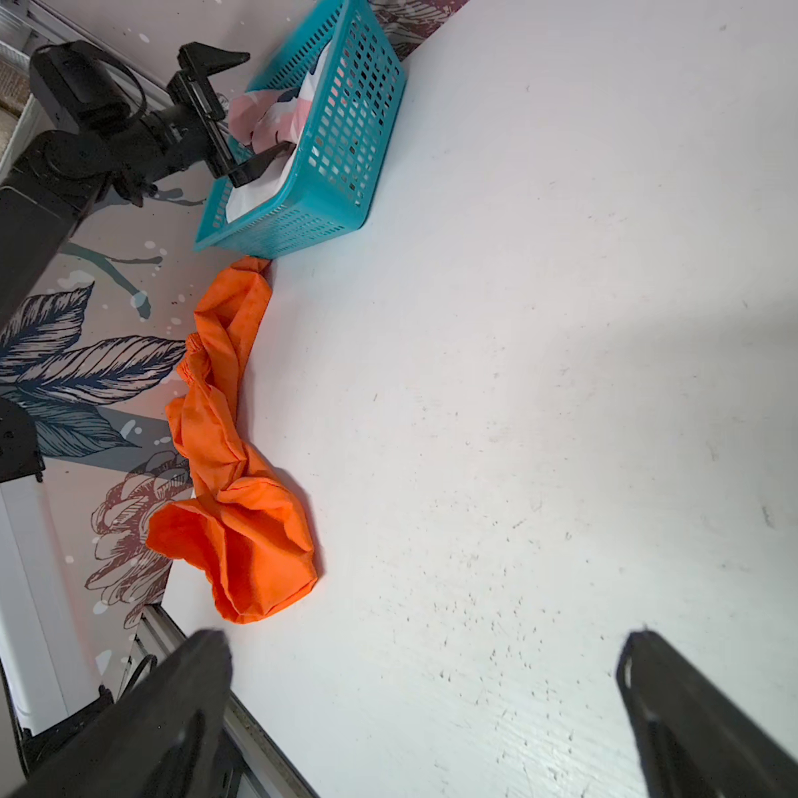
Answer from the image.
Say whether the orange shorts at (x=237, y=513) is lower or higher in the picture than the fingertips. higher
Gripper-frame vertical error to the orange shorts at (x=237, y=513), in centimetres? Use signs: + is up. -23.5
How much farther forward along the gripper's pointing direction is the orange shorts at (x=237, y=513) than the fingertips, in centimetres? 31.9
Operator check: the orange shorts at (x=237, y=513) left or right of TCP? left
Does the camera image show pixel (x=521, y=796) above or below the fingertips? below
